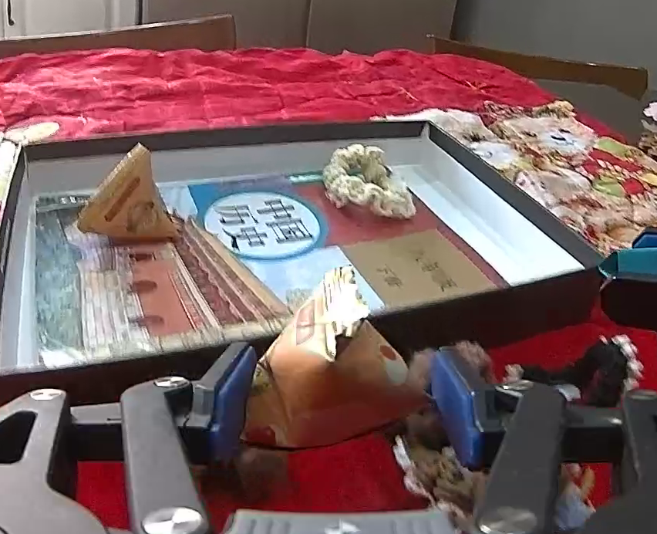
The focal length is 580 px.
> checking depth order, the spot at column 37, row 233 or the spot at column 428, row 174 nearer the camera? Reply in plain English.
The spot at column 37, row 233 is nearer.
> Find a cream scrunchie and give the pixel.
column 369, row 180
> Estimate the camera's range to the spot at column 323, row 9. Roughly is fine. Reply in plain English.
I'd say 147 centimeters.
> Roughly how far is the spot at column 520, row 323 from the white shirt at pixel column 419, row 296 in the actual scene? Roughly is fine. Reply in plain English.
I can't find the white shirt in this picture.
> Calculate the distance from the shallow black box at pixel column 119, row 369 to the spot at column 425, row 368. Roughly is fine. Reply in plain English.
About 12 centimeters, straight-line.
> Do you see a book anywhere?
Yes.
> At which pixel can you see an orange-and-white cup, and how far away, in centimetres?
There isn't an orange-and-white cup in this view.
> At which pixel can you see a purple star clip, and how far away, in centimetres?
I'd need a view that shows the purple star clip, and this one doesn't.
